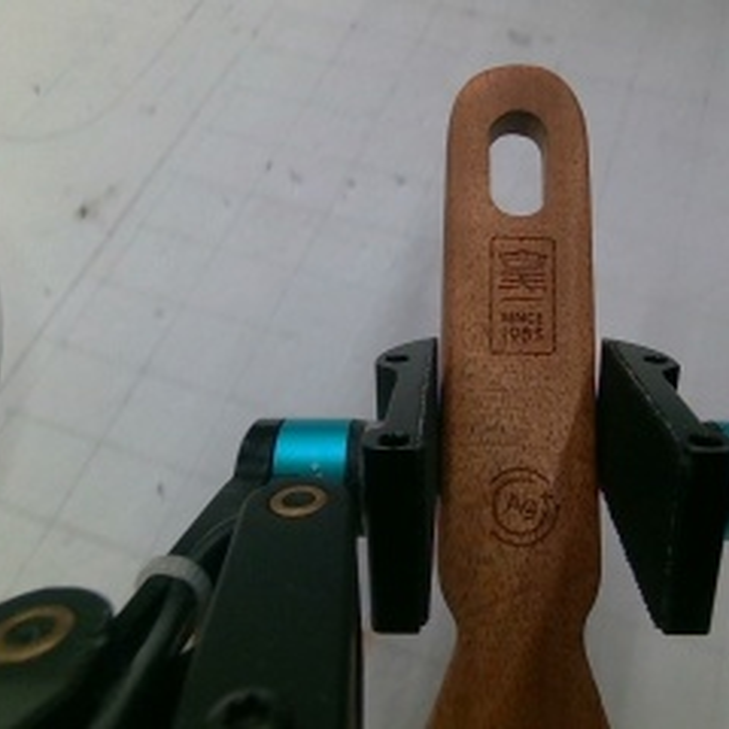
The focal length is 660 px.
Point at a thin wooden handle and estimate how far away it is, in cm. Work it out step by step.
Location: (520, 478)
Edges: (444, 397), (593, 397)
Span in the image = 593 - 444 = 149 px
Physical span ≈ 2.0 cm
Distance from the camera = focal length × physical span / span in the image = 660 × 2.0 / 149 = 8.9 cm
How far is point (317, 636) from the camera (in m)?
0.051
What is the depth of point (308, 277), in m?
0.174
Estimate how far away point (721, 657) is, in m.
0.132
